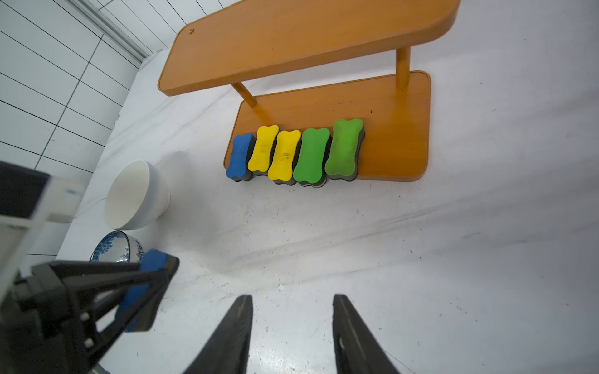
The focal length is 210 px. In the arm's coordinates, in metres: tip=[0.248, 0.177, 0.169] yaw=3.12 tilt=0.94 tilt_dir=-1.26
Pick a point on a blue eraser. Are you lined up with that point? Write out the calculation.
Blue eraser: pixel (239, 155)
Going straight down, the gripper lands at: (352, 294)
Offset right in the picture ≈ -0.144 m
Offset up in the picture ≈ 0.178 m
Picture right, in the arm's axes = (cos(yaw), sin(yaw)) = (cos(3.12), sin(3.12)) = (-1.000, 0.022)
Picture up, in the arm's axes = (-sin(yaw), cos(yaw)) = (-0.022, -1.000)
Move = offset right · picture right + offset up · picture up = -0.144 · (-1.000, 0.022) + 0.178 · (-0.022, -1.000) = (0.140, -0.181) m
Target = tip + move = (0.248, 0.177) + (0.140, -0.181) = (0.388, -0.004) m
Distance to move = √(0.140² + (-0.181)²) = 0.229 m
Lined up (within 0.02 m)? 0.229 ≥ 0.02, so no
